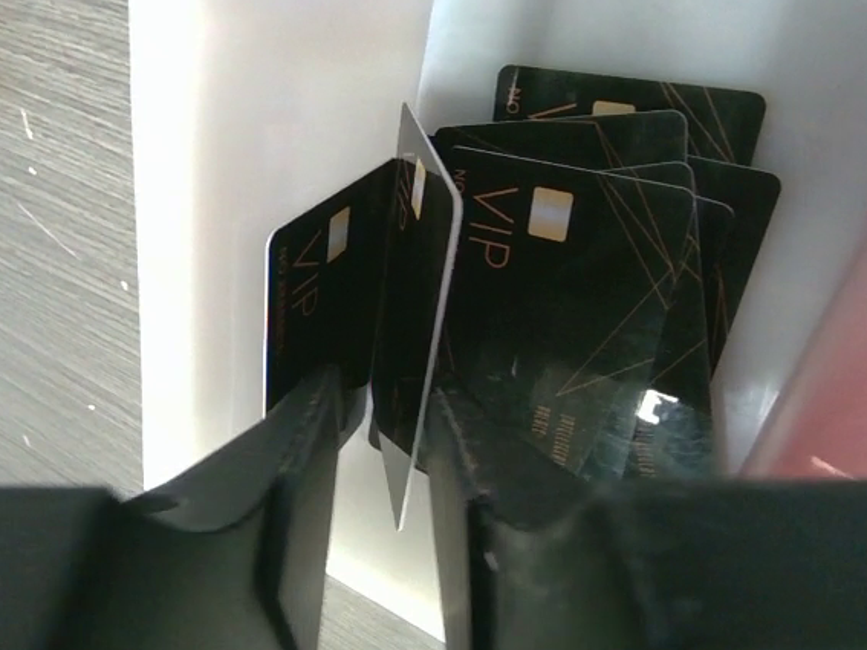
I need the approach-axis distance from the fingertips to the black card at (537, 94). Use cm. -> 4.4 cm.
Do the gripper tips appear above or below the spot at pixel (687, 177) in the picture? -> Below.
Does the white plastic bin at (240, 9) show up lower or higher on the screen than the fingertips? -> Higher.
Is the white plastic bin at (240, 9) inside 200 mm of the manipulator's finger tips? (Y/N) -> Y.
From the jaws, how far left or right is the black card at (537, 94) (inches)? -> Right: 1.4 in.
